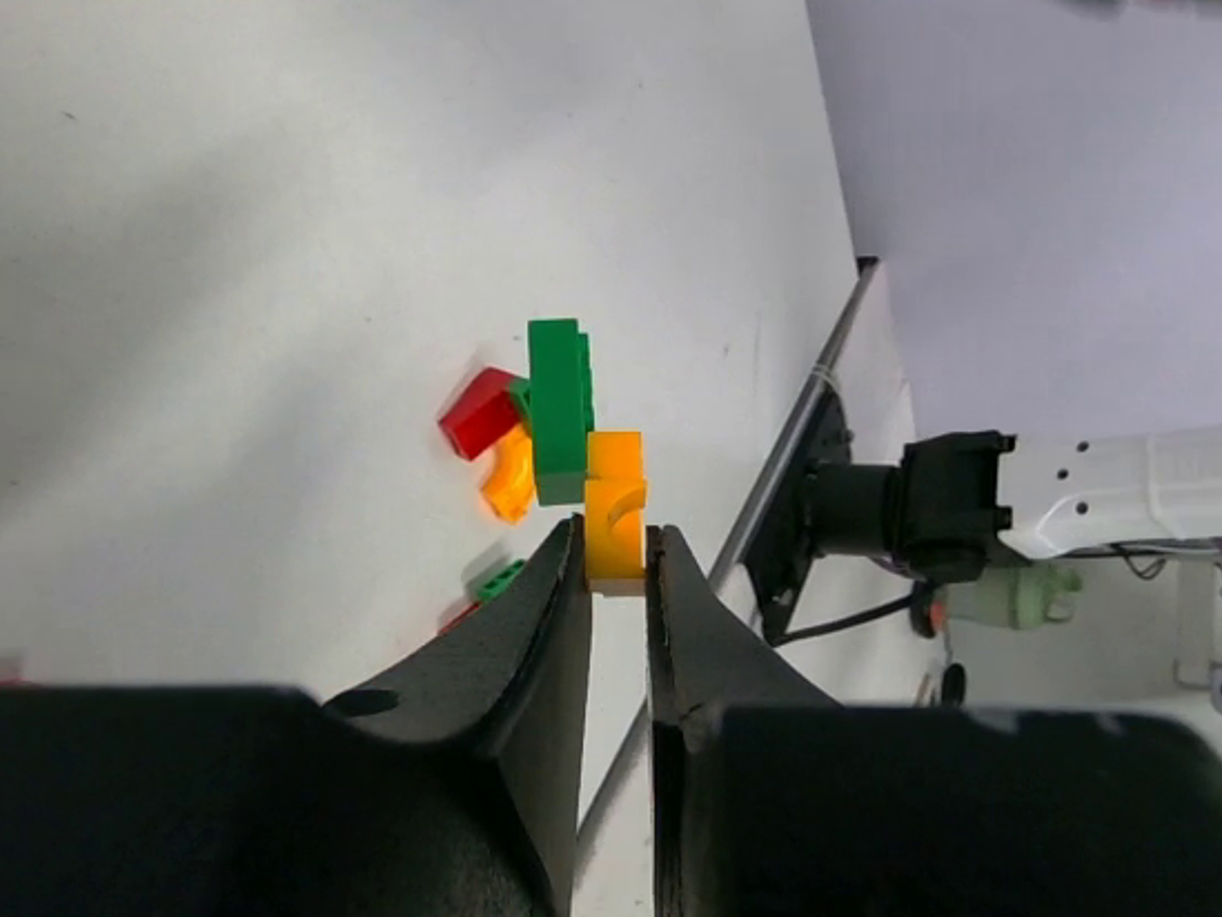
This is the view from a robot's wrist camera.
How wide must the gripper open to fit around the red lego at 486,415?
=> ~0.028 m.
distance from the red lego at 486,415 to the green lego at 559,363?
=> ~0.152 m.
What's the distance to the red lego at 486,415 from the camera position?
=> ~0.306 m.
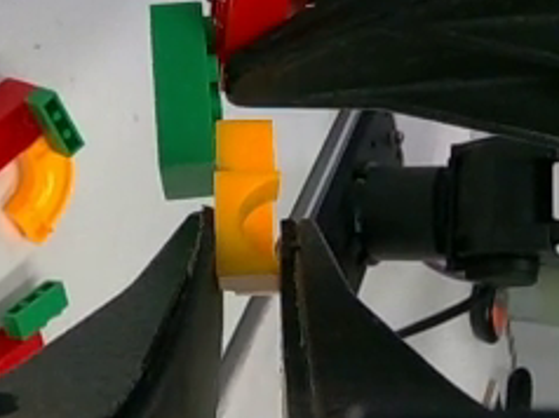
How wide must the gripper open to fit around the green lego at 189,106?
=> ~0.011 m.
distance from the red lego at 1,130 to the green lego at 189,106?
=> ~0.167 m.
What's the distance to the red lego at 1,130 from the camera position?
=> ~0.303 m.
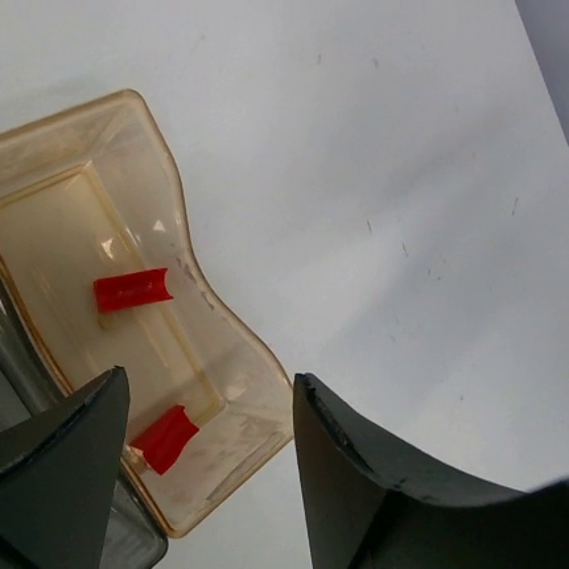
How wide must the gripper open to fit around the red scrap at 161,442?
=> ~0.020 m.
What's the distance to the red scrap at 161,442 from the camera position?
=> ~0.250 m.
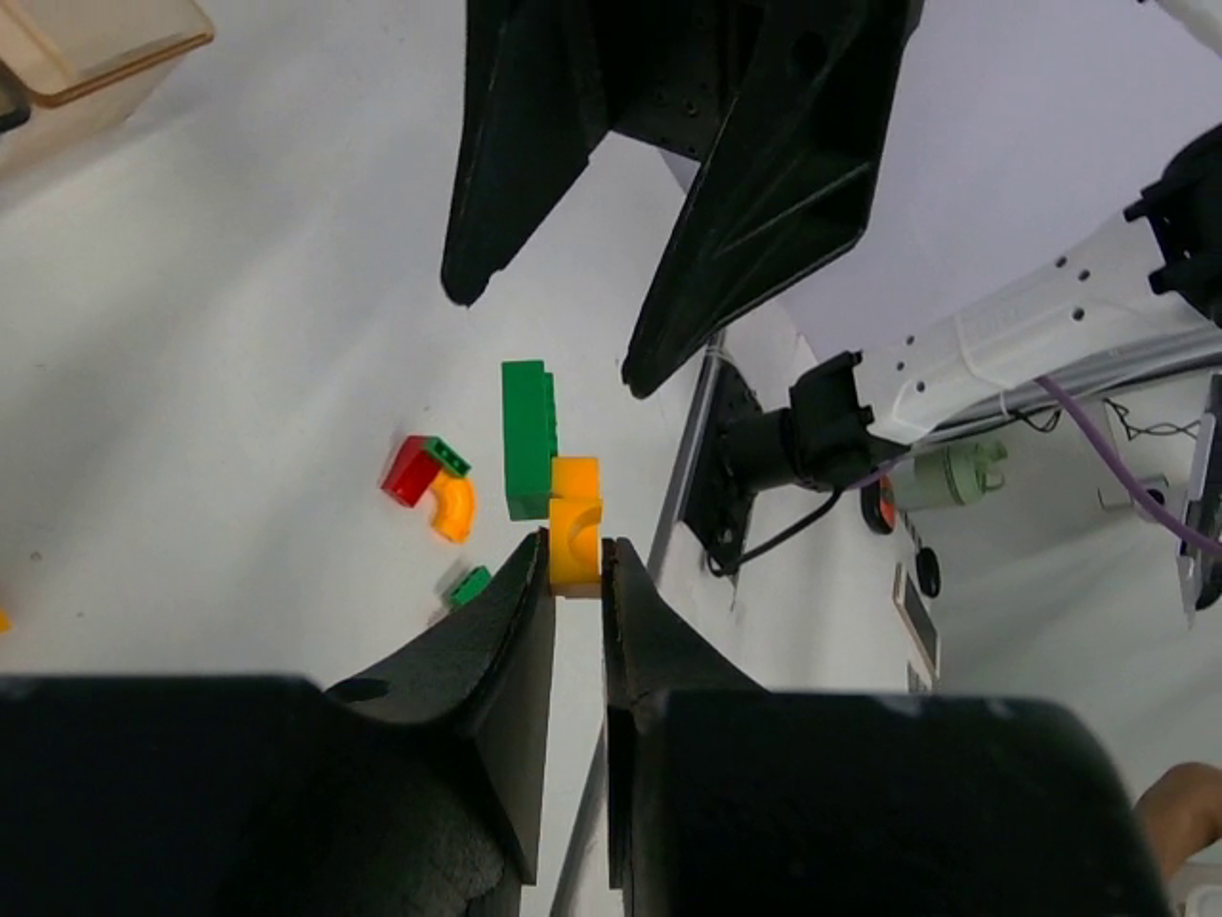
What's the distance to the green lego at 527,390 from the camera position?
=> ~0.161 m.
